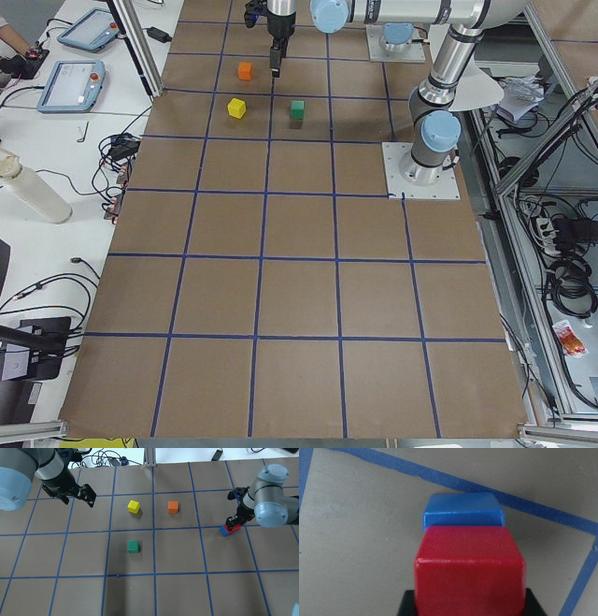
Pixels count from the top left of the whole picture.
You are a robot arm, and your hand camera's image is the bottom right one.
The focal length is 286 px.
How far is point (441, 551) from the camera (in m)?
0.137
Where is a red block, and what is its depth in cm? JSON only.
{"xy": [469, 594], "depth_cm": 13.0}
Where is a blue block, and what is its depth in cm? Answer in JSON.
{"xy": [463, 511], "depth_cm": 17.1}
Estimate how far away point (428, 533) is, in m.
0.159
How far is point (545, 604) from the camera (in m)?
0.239
